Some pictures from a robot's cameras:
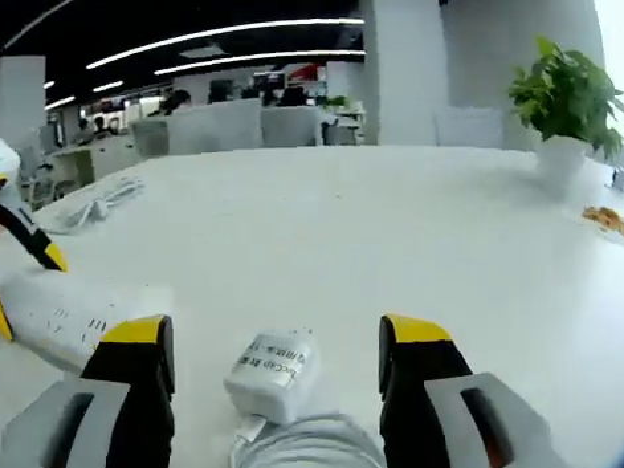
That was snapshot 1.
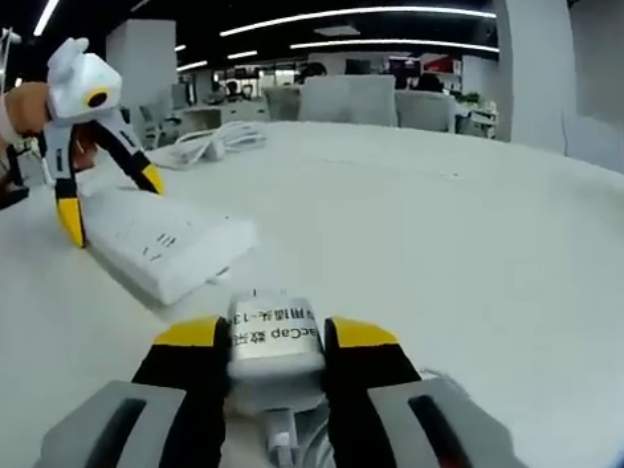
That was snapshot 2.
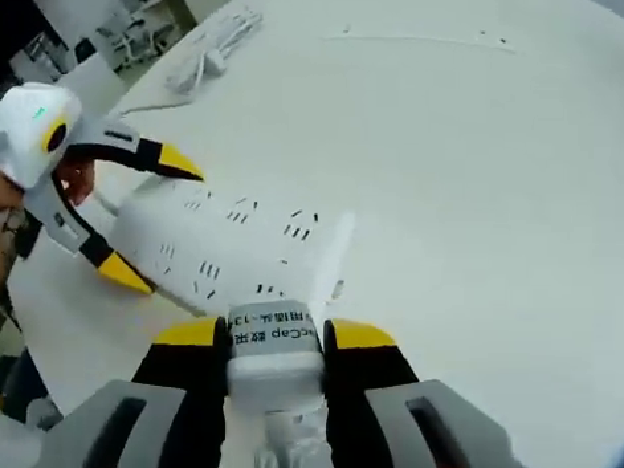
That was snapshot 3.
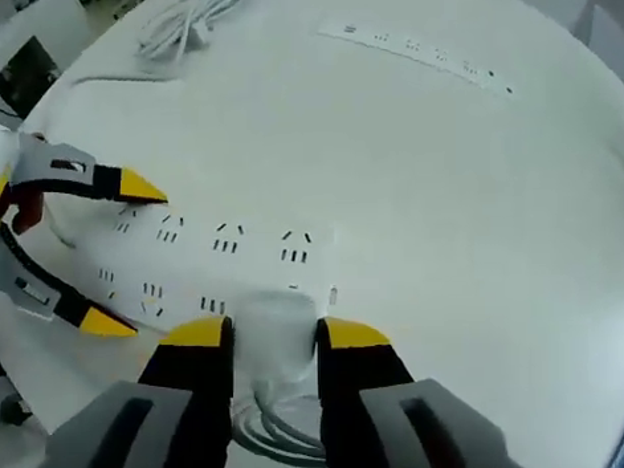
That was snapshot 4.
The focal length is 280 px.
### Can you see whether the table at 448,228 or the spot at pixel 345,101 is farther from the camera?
The spot at pixel 345,101

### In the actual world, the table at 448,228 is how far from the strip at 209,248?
178 millimeters

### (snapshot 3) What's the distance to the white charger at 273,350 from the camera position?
89 millimeters

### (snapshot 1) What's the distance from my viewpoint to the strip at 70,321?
142 millimeters

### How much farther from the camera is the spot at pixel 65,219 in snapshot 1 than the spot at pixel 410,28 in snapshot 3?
71 millimeters

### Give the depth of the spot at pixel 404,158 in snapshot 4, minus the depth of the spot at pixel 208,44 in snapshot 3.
-106 millimeters

